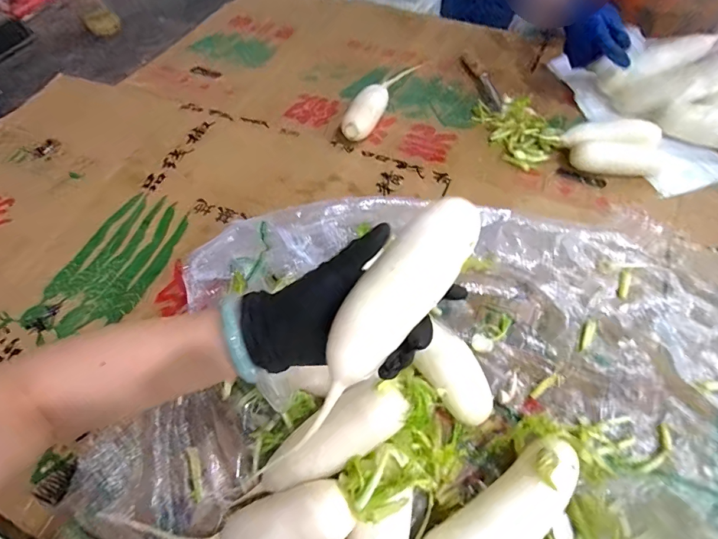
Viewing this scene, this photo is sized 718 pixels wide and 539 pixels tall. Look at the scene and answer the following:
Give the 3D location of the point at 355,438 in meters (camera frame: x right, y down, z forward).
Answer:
(-0.003, 0.160, 0.400)

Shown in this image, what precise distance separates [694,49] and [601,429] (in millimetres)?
670

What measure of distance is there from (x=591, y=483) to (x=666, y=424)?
0.12m

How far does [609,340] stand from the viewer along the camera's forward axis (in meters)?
0.53

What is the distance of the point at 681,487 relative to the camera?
44.4 centimetres

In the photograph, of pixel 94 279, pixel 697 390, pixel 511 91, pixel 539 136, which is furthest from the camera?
pixel 511 91

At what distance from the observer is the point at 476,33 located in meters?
0.90

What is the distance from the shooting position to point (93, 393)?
0.997 feet

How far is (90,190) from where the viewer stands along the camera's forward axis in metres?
0.74

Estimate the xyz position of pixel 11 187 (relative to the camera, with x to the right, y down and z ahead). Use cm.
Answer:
(-62.9, -14.8, 76.2)

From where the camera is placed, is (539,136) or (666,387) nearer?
(666,387)

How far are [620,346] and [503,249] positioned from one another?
0.19m

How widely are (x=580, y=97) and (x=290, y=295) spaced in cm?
75.5

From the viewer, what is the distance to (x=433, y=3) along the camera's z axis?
149.9 cm

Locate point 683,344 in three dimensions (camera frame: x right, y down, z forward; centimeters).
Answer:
(40.0, 9.2, 51.9)

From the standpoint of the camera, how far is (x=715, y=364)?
0.51 metres

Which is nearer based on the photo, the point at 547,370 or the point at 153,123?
the point at 547,370

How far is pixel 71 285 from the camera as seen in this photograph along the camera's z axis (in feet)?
2.08

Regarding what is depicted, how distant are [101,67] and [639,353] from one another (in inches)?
50.55

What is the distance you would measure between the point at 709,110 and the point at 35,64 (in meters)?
1.42

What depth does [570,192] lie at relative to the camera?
678 millimetres

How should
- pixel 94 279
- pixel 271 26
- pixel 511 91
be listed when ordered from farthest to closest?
pixel 271 26
pixel 511 91
pixel 94 279

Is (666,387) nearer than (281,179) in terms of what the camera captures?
Yes
